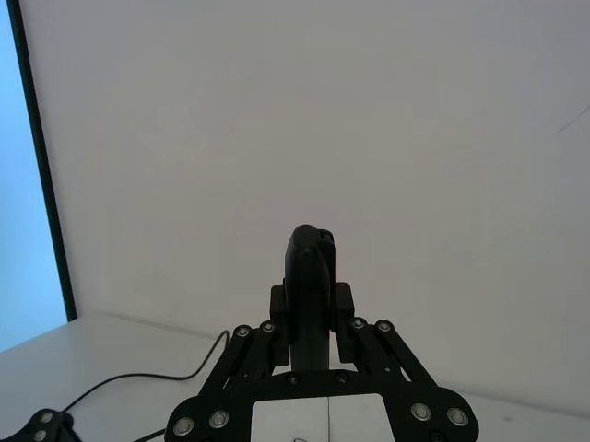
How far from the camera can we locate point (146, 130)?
626mm

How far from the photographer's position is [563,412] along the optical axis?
0.477 meters

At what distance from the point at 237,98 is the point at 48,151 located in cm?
46.1

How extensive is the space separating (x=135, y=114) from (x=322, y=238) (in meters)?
0.586

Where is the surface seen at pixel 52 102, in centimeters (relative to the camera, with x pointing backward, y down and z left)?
(-69.6, -23.0, 47.5)

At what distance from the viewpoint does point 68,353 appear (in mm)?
628

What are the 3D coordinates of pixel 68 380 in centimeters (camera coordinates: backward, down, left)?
(-55.7, 24.9, 35.4)

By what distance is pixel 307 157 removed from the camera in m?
0.529

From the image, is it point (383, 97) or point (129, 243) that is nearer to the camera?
point (383, 97)

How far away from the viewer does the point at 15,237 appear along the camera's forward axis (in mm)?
816

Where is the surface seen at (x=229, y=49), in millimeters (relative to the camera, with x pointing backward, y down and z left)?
(-530, -253, 100)

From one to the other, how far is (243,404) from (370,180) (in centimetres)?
42.9

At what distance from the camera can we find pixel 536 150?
419 mm

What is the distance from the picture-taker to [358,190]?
1.681 ft

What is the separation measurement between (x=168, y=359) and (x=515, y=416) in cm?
52.6

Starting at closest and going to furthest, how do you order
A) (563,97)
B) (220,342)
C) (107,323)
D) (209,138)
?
(563,97) → (209,138) → (220,342) → (107,323)

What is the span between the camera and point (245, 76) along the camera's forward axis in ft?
1.744

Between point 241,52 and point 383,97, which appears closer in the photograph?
point 383,97

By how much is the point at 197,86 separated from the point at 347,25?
247 mm

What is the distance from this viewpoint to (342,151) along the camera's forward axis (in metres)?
0.506

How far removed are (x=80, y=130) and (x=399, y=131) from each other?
0.590m

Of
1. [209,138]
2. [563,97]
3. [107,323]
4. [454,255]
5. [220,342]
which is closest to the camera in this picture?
[563,97]

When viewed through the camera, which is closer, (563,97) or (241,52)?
(563,97)
